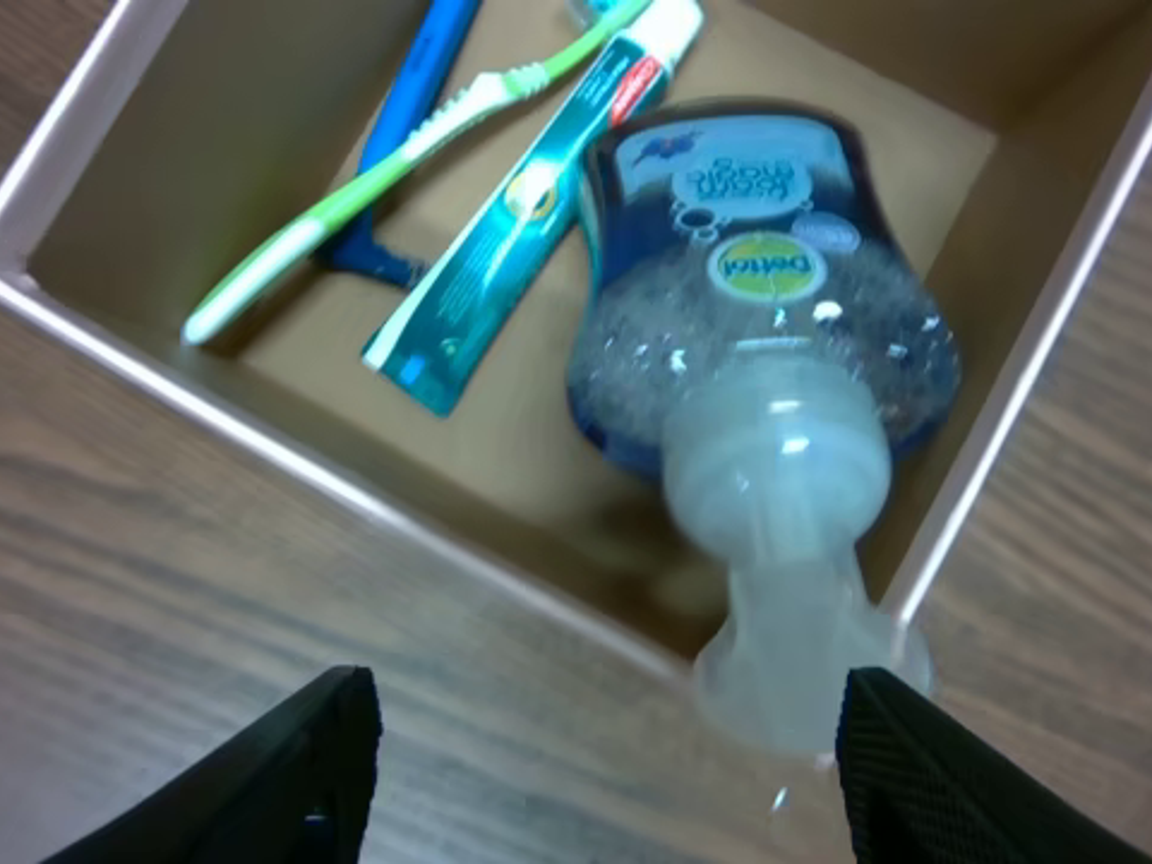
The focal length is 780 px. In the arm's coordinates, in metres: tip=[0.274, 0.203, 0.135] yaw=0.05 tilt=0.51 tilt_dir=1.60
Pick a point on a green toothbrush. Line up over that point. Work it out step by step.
Green toothbrush: pixel (498, 87)
Where the gripper would land: (592, 641)
Error right in the image ≈ -0.029 m
Error up in the image ≈ 0.149 m
Image right, in the arm's axes = (cos(yaw), sin(yaw)) = (cos(0.05), sin(0.05)) = (0.999, 0.050)
Image up, in the arm's axes = (-sin(yaw), cos(yaw)) = (-0.050, 0.999)
Move = error right * image right + error up * image up = -0.029 * (0.999, 0.050) + 0.149 * (-0.050, 0.999) = (-0.036, 0.147) m
Goal = tip + move = (0.274, 0.203) + (-0.036, 0.147) = (0.238, 0.350) m
Length of the move = sqrt((-0.036)^2 + 0.147^2) = 0.151 m
Already lined up (within 0.02 m)? 0.151 >= 0.02, so no
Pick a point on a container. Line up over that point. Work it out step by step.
Container: pixel (1004, 97)
Where the gripper would land: (592, 641)
Error right in the image ≈ 0.122 m
Error up in the image ≈ 0.145 m
Image right, in the arm's axes = (cos(yaw), sin(yaw)) = (cos(0.05), sin(0.05)) = (0.999, 0.050)
Image up, in the arm's axes = (-sin(yaw), cos(yaw)) = (-0.050, 0.999)
Move = error right * image right + error up * image up = 0.122 * (0.999, 0.050) + 0.145 * (-0.050, 0.999) = (0.115, 0.151) m
Goal = tip + move = (0.274, 0.203) + (0.115, 0.151) = (0.389, 0.354) m
Length of the move = sqrt(0.115^2 + 0.151^2) = 0.190 m
Already lined up (within 0.02 m)? 0.190 >= 0.02, so no
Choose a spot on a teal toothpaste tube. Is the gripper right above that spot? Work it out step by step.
Teal toothpaste tube: pixel (428, 346)
Where the gripper would land: (592, 641)
Error right in the image ≈ -0.049 m
Error up in the image ≈ 0.071 m
Image right, in the arm's axes = (cos(yaw), sin(yaw)) = (cos(0.05), sin(0.05)) = (0.999, 0.050)
Image up, in the arm's axes = (-sin(yaw), cos(yaw)) = (-0.050, 0.999)
Move = error right * image right + error up * image up = -0.049 * (0.999, 0.050) + 0.071 * (-0.050, 0.999) = (-0.053, 0.068) m
Goal = tip + move = (0.274, 0.203) + (-0.053, 0.068) = (0.221, 0.271) m
Length of the move = sqrt((-0.053)^2 + 0.068^2) = 0.086 m
Lined up (within 0.02 m)? 0.086 >= 0.02, so no
